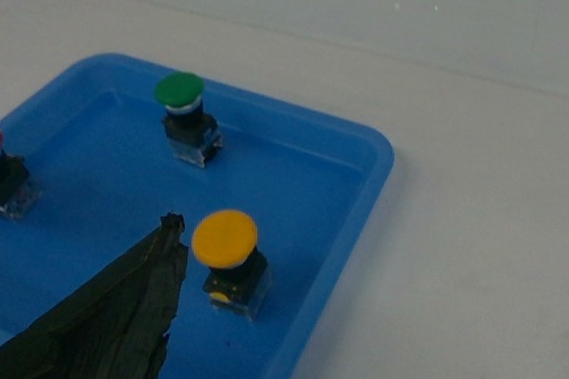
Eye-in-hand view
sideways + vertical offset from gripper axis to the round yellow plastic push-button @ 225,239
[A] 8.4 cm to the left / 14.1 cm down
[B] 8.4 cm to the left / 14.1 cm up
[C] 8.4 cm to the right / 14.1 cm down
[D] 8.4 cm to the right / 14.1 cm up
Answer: [A] 8.4 cm to the left / 14.1 cm down
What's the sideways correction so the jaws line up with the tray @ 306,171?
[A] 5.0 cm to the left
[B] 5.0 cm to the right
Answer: [A] 5.0 cm to the left
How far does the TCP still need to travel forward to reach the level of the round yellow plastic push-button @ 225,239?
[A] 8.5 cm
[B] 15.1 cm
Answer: [B] 15.1 cm
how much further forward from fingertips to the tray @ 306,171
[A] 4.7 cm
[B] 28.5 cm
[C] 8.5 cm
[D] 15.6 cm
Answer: [B] 28.5 cm
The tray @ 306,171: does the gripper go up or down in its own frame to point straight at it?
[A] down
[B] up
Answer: [A] down
